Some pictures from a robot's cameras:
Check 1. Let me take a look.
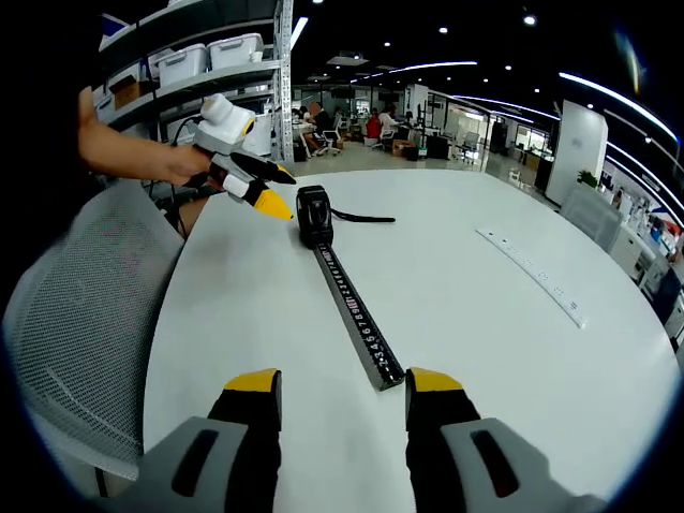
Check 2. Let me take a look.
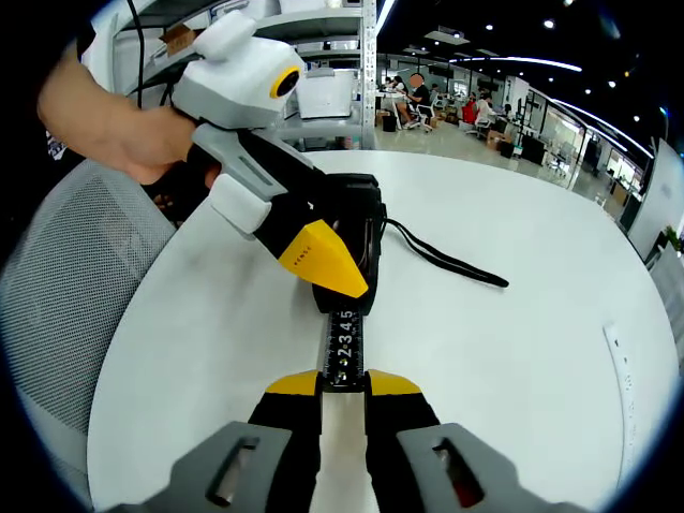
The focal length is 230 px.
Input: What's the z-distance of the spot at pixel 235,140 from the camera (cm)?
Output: About 13.1 cm.
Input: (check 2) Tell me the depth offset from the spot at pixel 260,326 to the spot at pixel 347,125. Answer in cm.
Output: About 66.3 cm.
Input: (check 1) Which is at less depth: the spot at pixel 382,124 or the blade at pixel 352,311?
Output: The blade at pixel 352,311.
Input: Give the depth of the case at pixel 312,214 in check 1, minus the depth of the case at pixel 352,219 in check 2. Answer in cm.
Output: 18.2 cm.
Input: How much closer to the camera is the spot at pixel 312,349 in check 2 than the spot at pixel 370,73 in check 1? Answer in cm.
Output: 451.5 cm.
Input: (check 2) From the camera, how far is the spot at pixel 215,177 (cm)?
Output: About 11.6 cm.
